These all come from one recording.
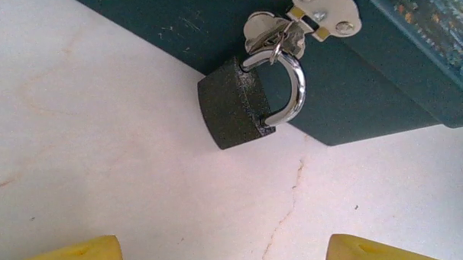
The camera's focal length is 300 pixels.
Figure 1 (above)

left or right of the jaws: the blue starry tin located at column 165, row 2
Left, I think.
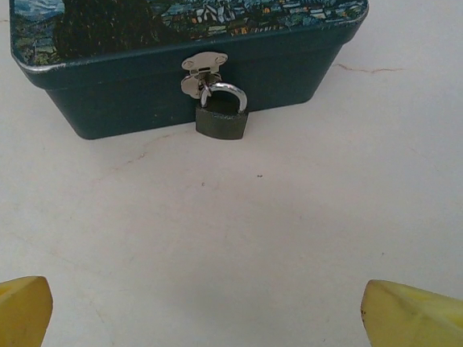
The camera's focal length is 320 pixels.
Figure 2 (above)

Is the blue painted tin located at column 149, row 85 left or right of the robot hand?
The blue painted tin located at column 149, row 85? left.
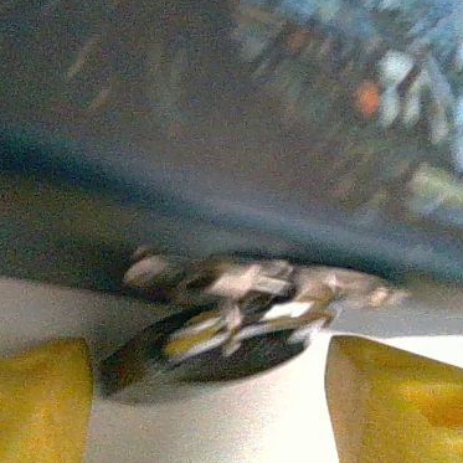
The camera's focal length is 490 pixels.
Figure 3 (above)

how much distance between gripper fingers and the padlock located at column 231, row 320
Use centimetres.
Looks like 2.7 centimeters.
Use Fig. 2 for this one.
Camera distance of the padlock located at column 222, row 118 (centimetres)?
Approximately 18.9 centimeters.
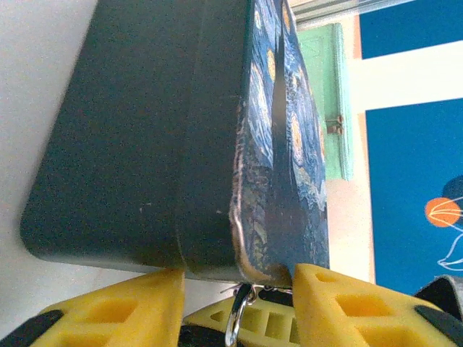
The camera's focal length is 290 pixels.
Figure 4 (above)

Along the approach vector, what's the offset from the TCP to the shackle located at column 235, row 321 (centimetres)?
It's 1.6 centimeters.
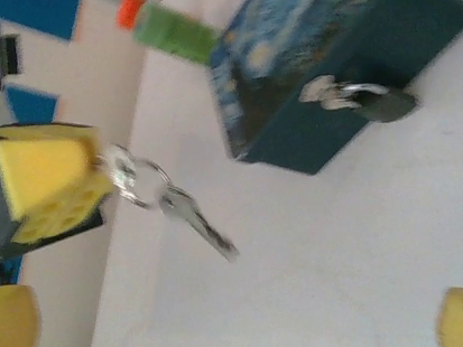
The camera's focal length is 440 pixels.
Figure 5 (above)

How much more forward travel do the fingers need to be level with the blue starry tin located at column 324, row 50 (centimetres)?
19.3 centimeters along the approach axis.
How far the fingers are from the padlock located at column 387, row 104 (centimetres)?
roughly 22.0 centimeters
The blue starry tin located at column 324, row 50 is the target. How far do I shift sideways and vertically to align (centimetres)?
You'd go 5.2 centimeters right and 0.8 centimeters up.
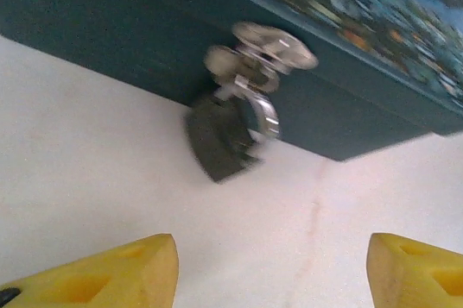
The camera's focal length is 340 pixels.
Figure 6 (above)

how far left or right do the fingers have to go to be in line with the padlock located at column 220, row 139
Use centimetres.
Close to 1.8 centimeters left.
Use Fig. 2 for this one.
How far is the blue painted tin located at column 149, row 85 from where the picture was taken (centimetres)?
Its depth is about 16.7 centimeters.
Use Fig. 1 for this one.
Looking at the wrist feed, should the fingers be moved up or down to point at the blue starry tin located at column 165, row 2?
Go up.
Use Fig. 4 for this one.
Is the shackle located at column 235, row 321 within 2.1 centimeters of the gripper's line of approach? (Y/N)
N.
